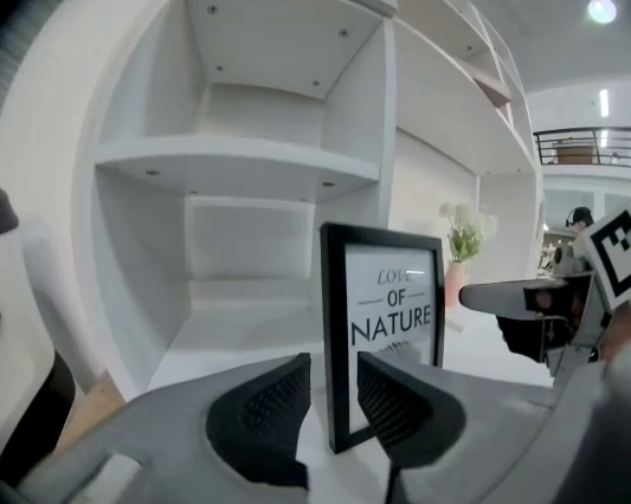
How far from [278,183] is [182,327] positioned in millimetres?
308

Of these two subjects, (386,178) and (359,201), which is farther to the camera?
(359,201)

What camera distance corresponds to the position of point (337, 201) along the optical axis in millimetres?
258

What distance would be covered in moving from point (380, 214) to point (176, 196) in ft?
1.126

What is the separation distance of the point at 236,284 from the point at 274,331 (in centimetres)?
13.3

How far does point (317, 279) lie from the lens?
0.358 m

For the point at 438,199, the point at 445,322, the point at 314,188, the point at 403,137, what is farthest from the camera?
the point at 438,199

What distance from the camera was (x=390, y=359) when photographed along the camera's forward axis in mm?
88

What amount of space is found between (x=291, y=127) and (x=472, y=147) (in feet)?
1.751

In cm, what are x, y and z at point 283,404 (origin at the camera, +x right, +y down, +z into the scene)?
(-1.9, 7.8, 7.4)

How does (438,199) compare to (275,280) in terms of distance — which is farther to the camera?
(438,199)

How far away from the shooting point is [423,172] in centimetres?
47.3

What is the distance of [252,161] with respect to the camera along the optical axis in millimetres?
146

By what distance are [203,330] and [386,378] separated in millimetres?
332

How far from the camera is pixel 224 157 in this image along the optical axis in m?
0.136

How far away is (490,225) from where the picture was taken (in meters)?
0.307

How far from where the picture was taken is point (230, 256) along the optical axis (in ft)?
1.170

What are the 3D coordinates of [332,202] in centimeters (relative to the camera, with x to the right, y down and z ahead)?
(2.6, -7.9, 28.2)

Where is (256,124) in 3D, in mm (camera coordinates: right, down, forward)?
(-126, -262, 326)

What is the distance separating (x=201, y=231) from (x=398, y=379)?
392mm

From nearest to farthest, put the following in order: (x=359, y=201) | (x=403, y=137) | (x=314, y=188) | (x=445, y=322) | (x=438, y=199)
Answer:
(x=359, y=201), (x=314, y=188), (x=445, y=322), (x=403, y=137), (x=438, y=199)

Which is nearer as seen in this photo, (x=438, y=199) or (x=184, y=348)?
(x=184, y=348)

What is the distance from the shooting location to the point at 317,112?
1.157 ft
